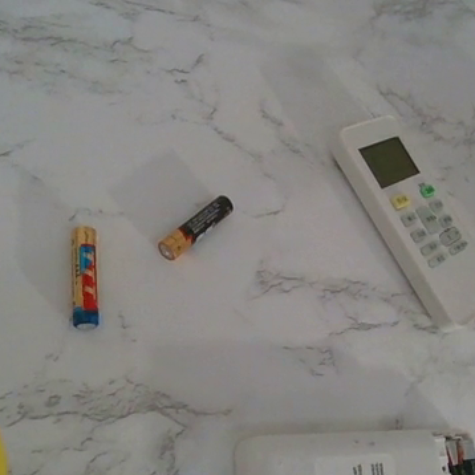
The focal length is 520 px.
If the battery near (189, 232) were pushed directly away from the white remote control near (430, 244), would it move to the right or left in the image? Answer: Left.
If this photo were printed on thin paper and held up to a light, would the battery near (189, 232) look to the left or right of the white remote control near (430, 244) when seen from the back? Answer: Right.
